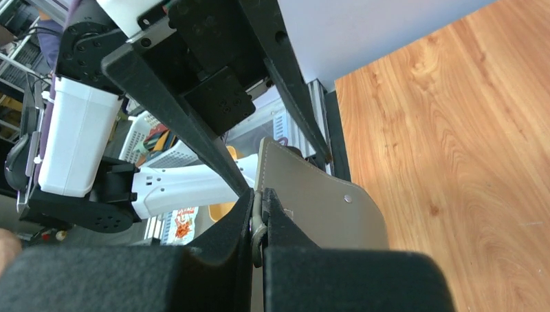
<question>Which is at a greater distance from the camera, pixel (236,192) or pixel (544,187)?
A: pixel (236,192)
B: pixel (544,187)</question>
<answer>B</answer>
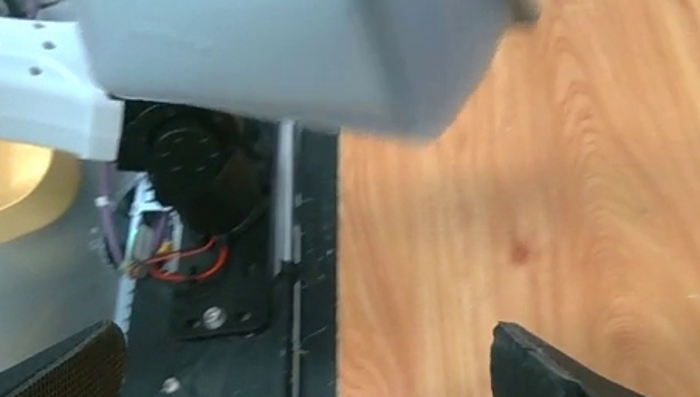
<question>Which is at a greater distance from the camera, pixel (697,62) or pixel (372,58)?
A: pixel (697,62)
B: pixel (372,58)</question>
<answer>A</answer>
